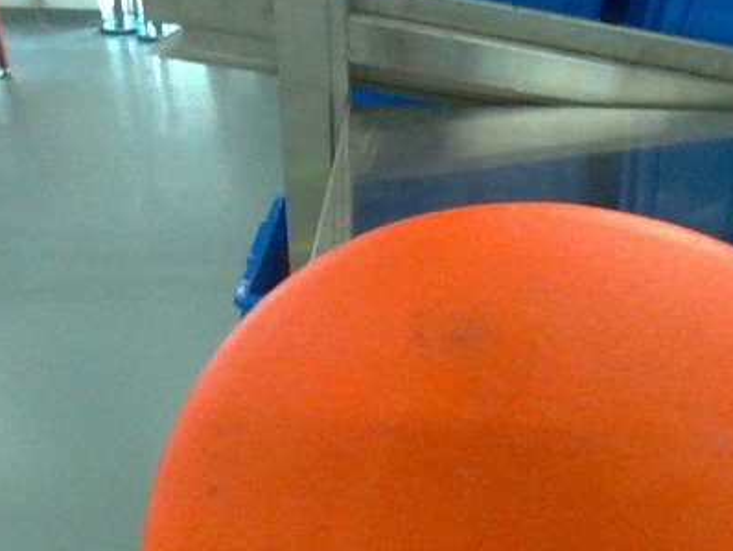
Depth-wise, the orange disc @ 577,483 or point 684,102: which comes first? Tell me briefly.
It's the orange disc @ 577,483.
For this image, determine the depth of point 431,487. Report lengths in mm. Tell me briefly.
Maybe 62 mm.
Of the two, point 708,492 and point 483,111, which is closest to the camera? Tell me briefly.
Point 708,492, I think.
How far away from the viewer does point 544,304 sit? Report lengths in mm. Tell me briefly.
About 73 mm from the camera.
